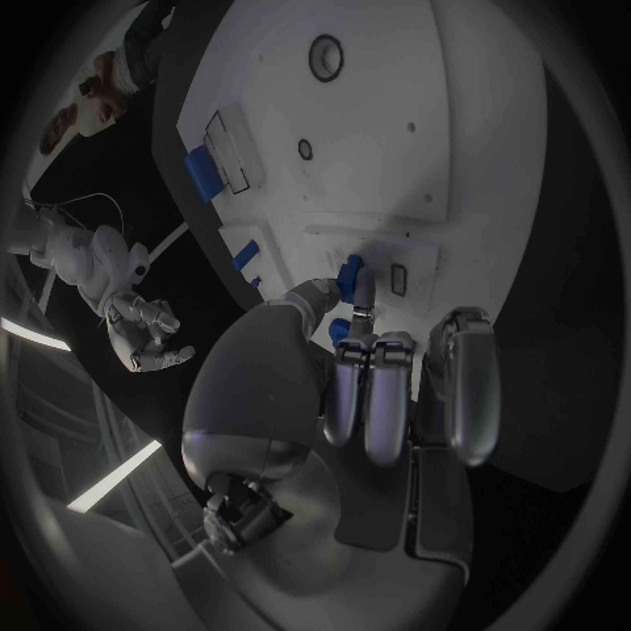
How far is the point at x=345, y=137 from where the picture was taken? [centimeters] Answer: 8.3 centimeters.
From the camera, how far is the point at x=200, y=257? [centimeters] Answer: About 114.0 centimeters.
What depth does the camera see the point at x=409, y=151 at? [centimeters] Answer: 6.8 centimeters.
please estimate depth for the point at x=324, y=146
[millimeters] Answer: Approximately 94 millimeters.
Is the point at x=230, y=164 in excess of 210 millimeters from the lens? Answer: No
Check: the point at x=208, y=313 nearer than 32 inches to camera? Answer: No
